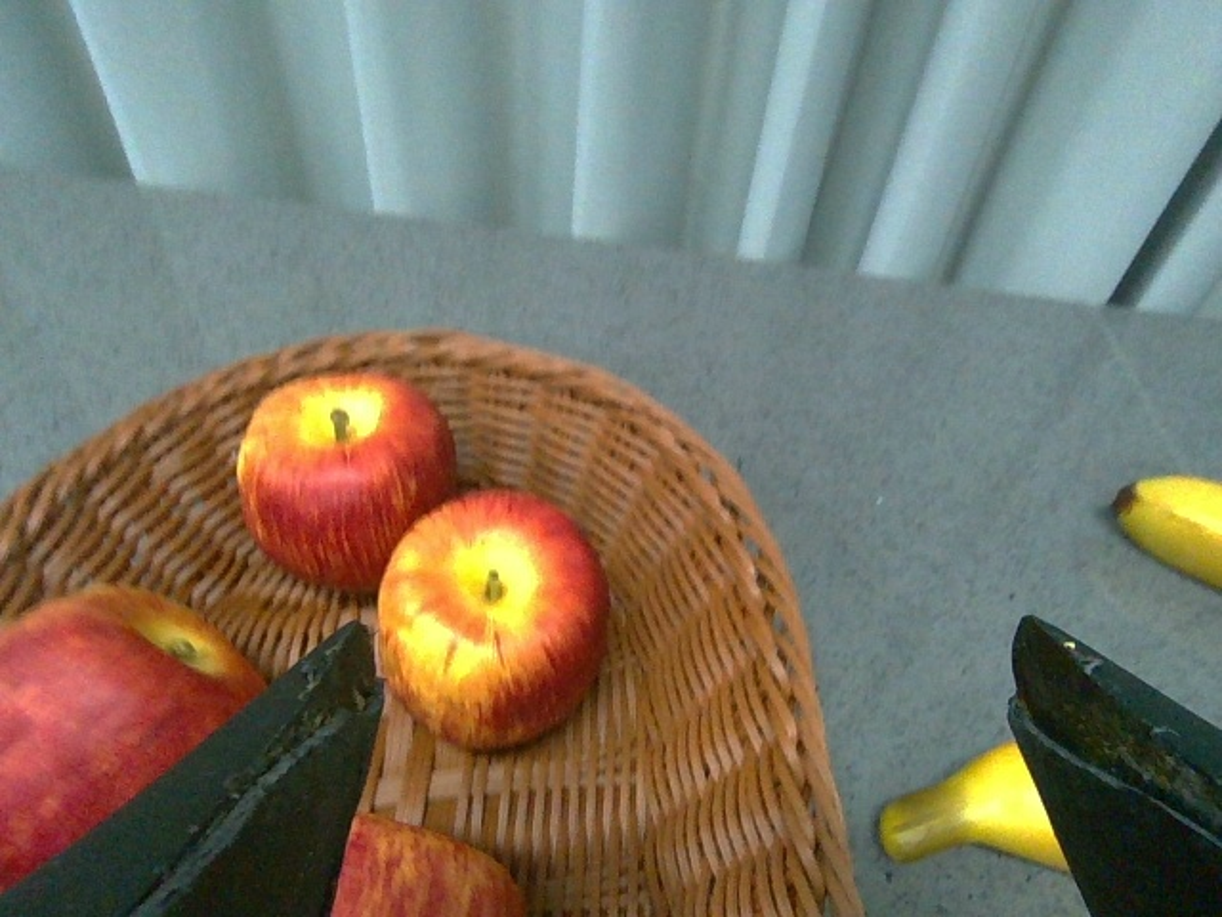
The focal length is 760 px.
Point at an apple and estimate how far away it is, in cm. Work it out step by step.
Position in the image: (493, 616)
Opposite edges: (488, 750), (498, 492)
Apparent size = sqrt((498 - 488)^2 + (750 - 492)^2) = 258 px
True size ≈ 7.4 cm
Distance = focal length * true size / apparent size = 760 * 7.4 / 258 = 21.8 cm
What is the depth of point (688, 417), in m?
0.38
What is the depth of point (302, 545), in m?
0.23
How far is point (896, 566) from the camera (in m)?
0.32
